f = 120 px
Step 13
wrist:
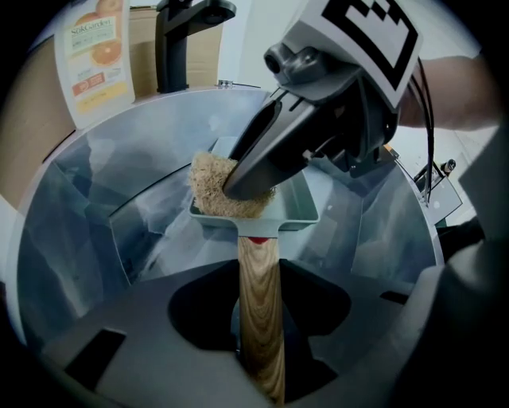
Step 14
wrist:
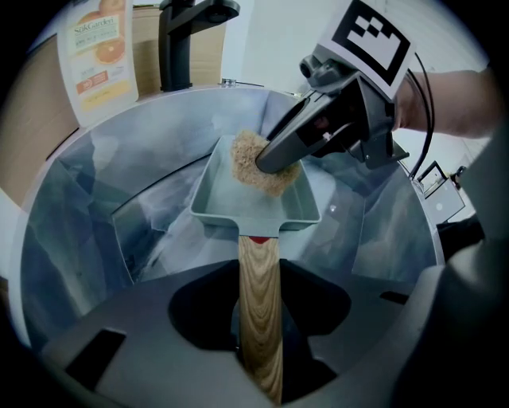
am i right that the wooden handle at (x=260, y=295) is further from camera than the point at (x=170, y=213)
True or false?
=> False
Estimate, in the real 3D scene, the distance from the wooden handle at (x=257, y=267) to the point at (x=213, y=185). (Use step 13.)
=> Approximately 9 cm
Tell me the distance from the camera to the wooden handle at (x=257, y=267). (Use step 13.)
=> Approximately 8 cm
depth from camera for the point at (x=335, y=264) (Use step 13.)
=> Approximately 14 cm
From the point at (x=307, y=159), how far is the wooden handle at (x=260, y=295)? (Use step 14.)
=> Approximately 30 cm
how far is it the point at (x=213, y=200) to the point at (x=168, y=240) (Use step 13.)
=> Approximately 9 cm
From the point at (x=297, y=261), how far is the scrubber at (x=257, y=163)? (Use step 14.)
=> Approximately 13 cm
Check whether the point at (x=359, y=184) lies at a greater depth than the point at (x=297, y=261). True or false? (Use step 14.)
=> True
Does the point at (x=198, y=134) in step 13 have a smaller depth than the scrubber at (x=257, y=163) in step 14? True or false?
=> False
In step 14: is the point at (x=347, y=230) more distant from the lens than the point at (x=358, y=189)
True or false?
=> False
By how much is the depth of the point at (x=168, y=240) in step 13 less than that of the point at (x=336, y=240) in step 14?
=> 3 cm
